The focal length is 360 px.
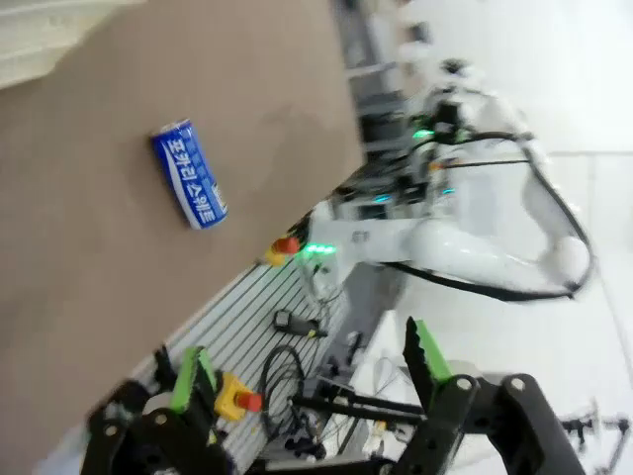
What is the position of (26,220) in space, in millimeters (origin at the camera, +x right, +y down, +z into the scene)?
(-270, -21, 256)

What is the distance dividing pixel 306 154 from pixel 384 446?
1.170m

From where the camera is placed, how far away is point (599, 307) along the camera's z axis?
298.7cm

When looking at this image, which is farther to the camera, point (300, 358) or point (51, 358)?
point (300, 358)

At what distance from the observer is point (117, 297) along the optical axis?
35.1cm

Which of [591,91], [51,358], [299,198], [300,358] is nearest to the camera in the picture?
[51,358]

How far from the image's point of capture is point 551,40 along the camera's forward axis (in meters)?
2.883

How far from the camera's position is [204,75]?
455 millimetres

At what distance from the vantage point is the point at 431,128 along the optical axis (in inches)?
30.31

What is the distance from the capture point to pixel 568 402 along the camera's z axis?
235.5 centimetres

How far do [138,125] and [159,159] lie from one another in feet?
0.166

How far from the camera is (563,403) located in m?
2.371

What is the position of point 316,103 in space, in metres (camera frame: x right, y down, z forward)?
(0.000, -0.307, 0.747)

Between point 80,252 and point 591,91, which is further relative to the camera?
point 591,91

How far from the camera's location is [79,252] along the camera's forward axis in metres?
0.311

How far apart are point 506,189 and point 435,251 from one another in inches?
138.63

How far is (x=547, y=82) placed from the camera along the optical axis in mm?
3151

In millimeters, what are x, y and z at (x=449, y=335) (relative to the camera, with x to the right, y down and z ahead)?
(1417, 985, 3546)

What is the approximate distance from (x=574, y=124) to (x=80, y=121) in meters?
4.517

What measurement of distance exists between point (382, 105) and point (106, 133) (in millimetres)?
2566

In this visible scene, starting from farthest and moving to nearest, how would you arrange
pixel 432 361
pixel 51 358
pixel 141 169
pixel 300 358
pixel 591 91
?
1. pixel 591 91
2. pixel 300 358
3. pixel 141 169
4. pixel 51 358
5. pixel 432 361

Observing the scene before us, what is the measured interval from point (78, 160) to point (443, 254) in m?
0.708

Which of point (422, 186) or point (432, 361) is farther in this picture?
point (422, 186)
